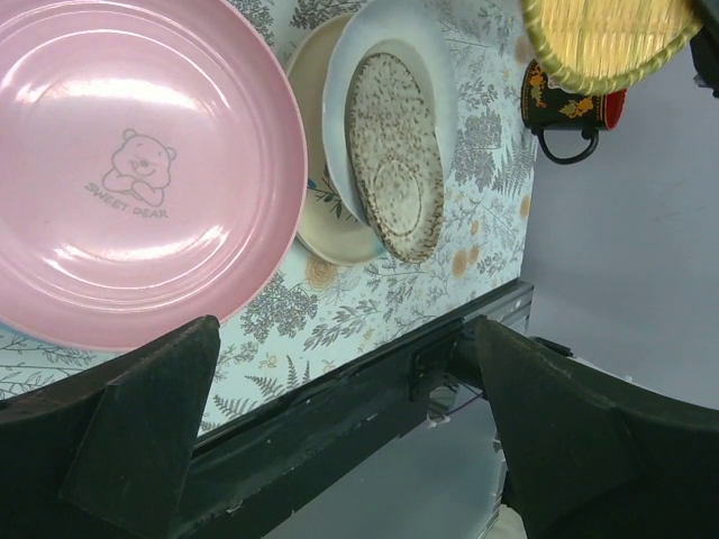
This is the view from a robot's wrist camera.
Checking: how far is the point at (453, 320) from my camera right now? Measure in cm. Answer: Maybe 61.0 cm.
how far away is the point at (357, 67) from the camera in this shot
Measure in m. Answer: Somewhere near 0.329 m.
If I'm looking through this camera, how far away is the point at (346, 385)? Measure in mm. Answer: Roughly 459 mm from the viewpoint.
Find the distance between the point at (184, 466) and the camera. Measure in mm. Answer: About 120 mm.
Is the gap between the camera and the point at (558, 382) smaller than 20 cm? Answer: Yes
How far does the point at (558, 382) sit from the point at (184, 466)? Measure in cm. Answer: My estimate is 9.9 cm.
